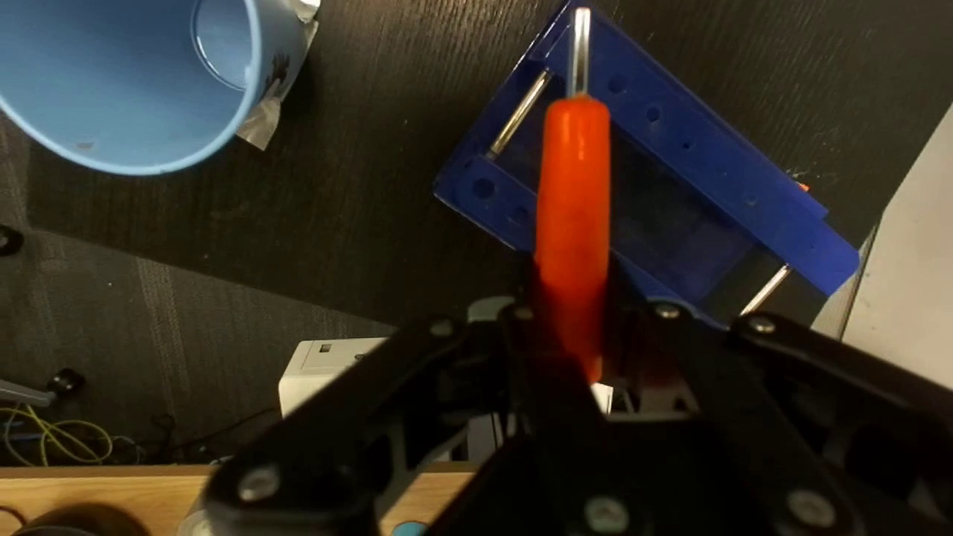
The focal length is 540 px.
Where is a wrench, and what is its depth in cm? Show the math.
Position in the image: (575, 179)
Edges: (538, 195), (610, 197)
Size in the image = sqrt((610 - 538)^2 + (197 - 195)^2) = 72 px
True size: about 2.1 cm
Depth = focal length * true size / size in the image = 540 * 2.1 / 72 = 15.8 cm
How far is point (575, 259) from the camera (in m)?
0.15
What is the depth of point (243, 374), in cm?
147.0
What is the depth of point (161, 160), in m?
0.19
